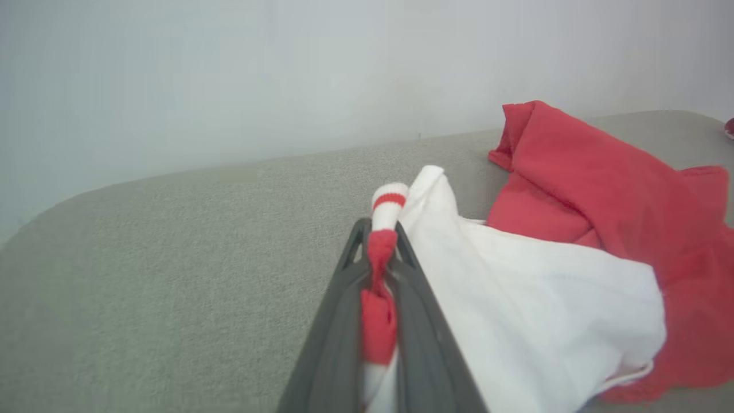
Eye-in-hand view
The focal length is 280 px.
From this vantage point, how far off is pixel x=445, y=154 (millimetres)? That's 354 millimetres.
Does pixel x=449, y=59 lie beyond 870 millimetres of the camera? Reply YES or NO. NO
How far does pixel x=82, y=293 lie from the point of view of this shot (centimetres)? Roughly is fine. It's 20 centimetres away.
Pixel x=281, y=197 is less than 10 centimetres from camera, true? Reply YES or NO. NO
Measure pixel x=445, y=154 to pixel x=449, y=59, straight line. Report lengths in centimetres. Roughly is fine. I get 24 centimetres.
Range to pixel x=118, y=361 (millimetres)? It's roughly 168 millimetres from the lens.
